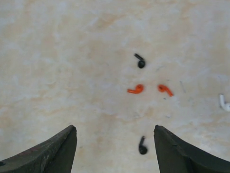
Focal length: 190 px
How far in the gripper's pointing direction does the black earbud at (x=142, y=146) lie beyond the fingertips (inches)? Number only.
3.2
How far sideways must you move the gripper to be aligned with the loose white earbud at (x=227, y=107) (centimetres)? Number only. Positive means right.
+19.1
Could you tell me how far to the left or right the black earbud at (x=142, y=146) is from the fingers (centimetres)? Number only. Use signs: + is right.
+4.4
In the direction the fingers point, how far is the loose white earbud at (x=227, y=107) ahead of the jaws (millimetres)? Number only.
122
